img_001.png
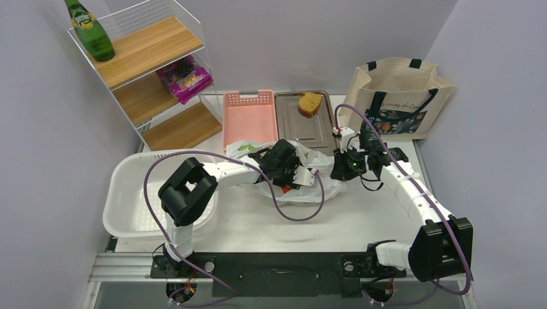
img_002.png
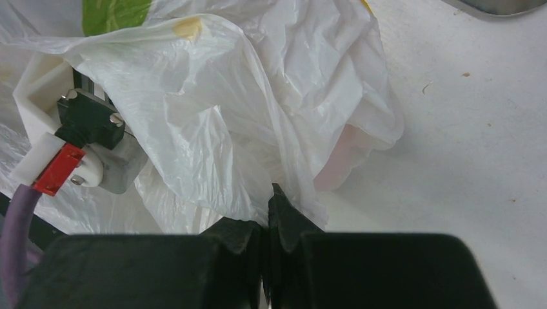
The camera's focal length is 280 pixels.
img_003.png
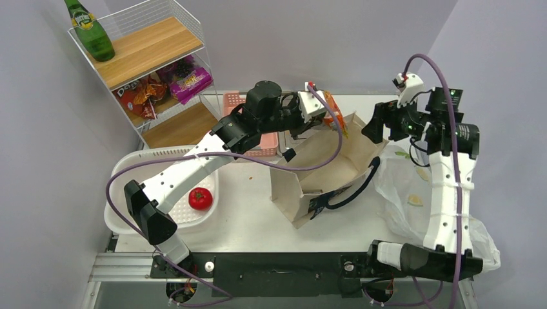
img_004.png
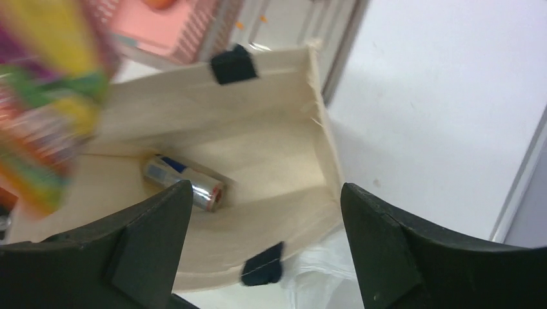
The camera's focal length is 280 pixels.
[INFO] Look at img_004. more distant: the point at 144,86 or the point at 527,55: the point at 527,55
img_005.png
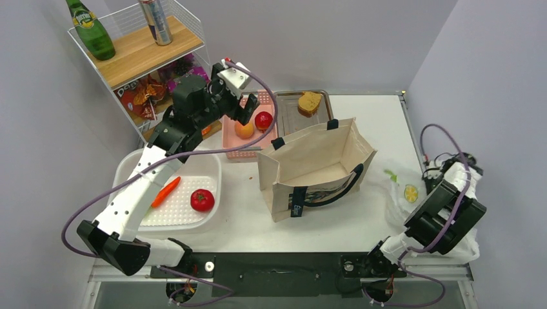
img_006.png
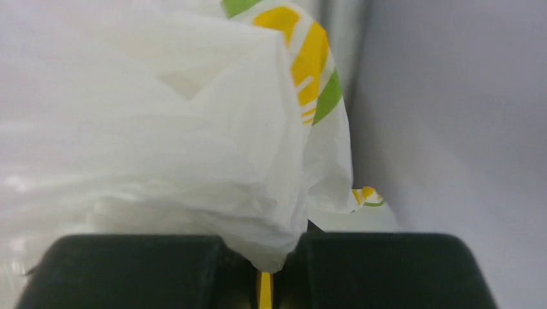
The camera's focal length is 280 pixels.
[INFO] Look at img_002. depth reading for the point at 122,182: 0.123 m
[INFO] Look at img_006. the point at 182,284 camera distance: 0.029 m
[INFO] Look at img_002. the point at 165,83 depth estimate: 0.115 m
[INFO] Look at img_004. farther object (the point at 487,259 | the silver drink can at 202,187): the silver drink can at 202,187
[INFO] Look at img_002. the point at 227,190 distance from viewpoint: 0.107 m
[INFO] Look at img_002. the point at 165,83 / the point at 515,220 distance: 0.275 m
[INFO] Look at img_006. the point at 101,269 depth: 0.030 m
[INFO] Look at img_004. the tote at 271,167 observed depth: 0.480 m
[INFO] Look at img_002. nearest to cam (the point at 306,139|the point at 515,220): the point at 306,139
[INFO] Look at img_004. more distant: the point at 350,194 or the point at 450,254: the point at 350,194
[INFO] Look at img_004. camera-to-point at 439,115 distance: 0.448 m
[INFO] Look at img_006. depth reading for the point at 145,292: 0.029 m
